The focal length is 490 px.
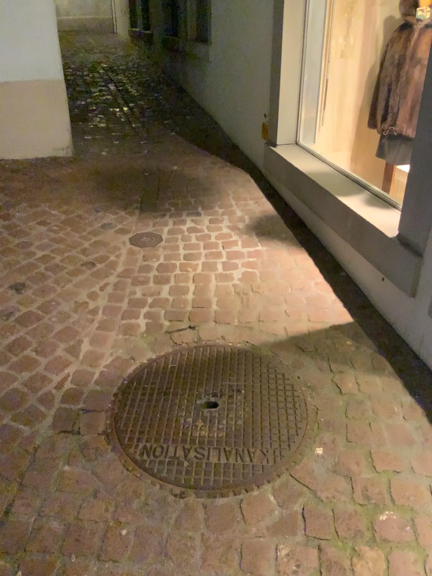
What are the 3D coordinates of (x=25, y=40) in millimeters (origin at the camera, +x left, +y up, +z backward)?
(1346, 1750, -3467)

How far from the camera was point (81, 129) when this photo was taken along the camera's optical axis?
4593mm

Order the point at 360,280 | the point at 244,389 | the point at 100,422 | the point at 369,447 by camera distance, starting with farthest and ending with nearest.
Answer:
1. the point at 360,280
2. the point at 244,389
3. the point at 100,422
4. the point at 369,447

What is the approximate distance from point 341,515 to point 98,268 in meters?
1.68

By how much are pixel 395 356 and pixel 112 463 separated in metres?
1.15

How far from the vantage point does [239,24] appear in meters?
3.86

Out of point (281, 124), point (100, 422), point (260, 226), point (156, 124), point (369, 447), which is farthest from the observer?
point (156, 124)

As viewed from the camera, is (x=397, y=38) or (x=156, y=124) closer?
(x=397, y=38)

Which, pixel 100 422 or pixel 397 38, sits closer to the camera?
pixel 100 422

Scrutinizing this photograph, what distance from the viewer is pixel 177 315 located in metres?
2.25

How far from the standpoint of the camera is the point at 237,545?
1352 millimetres

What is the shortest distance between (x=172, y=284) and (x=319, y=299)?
0.71 metres

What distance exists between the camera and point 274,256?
8.75ft

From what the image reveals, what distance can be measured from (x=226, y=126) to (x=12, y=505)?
3738 millimetres

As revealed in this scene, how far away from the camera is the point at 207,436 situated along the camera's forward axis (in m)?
1.67

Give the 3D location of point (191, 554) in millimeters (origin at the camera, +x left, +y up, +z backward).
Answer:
(67, -713, -1333)

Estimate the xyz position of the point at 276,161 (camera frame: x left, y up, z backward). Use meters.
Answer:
(-0.40, 0.83, -3.22)

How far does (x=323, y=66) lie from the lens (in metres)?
3.22

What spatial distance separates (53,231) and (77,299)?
714 mm

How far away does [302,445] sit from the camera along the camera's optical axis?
1.63 m

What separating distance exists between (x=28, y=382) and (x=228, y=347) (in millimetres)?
792

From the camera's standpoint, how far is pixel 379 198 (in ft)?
7.75

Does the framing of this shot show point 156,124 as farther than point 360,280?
Yes
